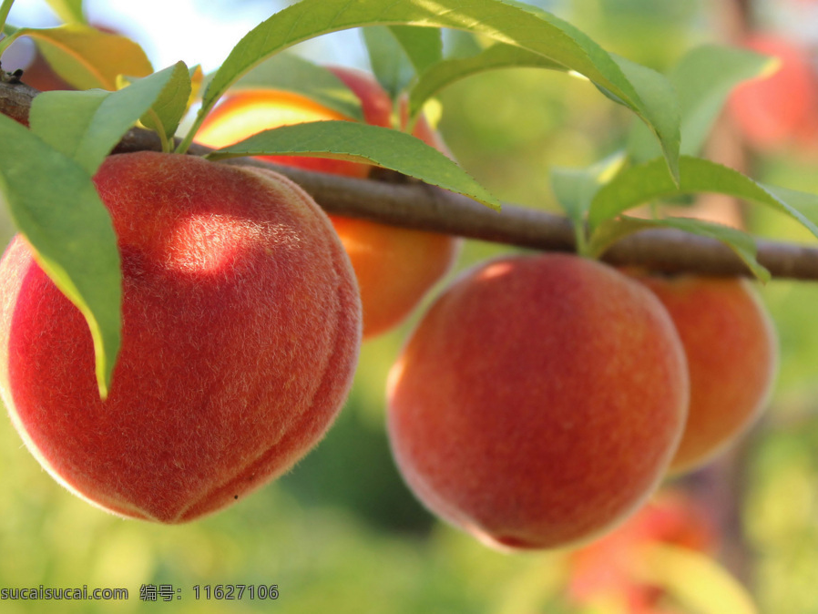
> What would you say the width of the large fuzzy peach at (183,340) is?
A: 5.1 inches
B: 3.0 inches
B
> For this photo, is the green leaf at (788,202) or the large fuzzy peach at (183,340) closer to the camera?
A: the green leaf
B: the large fuzzy peach
B
> What is the true 3D distance from the green leaf at (788,202) to the large fuzzy peach at (183,340)?
A: 5.6 inches
B: 3.8 inches
A
